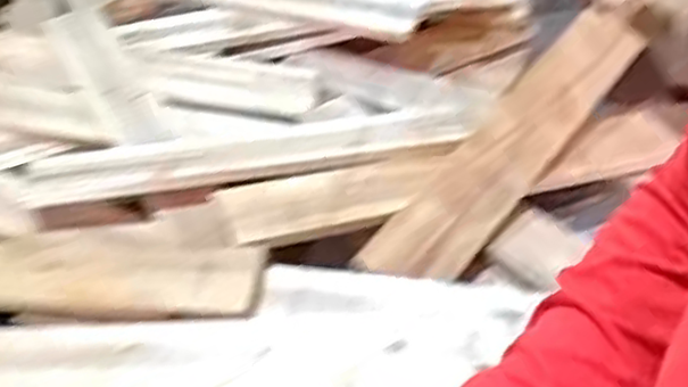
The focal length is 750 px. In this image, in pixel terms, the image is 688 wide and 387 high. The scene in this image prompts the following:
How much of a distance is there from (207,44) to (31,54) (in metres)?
0.232

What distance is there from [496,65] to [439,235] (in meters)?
0.400

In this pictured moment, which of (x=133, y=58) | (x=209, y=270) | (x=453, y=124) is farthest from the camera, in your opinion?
(x=133, y=58)

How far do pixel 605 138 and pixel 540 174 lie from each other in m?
0.115

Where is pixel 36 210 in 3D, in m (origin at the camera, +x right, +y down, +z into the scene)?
(-0.315, 0.018, 0.736)

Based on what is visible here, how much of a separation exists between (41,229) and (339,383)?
380 millimetres

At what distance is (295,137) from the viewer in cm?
82.6

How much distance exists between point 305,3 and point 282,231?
40.6cm

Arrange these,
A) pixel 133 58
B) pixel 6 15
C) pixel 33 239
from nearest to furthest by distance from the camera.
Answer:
pixel 33 239
pixel 133 58
pixel 6 15

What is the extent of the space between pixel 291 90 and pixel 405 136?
0.622 feet

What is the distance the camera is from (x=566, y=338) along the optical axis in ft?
1.445

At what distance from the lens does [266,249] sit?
69.0 centimetres

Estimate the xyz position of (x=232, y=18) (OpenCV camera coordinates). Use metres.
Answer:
(-0.150, -0.236, 0.992)

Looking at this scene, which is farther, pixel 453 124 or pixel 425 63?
pixel 425 63

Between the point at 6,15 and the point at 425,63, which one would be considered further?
the point at 6,15

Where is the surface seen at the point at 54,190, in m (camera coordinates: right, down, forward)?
(-0.300, -0.002, 0.744)

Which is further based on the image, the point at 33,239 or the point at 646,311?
the point at 33,239

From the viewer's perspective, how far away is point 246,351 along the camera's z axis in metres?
0.605

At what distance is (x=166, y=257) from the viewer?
69.6 centimetres

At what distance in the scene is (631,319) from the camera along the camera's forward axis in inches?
16.84

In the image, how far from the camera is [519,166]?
787 mm

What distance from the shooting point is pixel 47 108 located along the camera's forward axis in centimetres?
87.9

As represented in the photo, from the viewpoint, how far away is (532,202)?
80.2cm
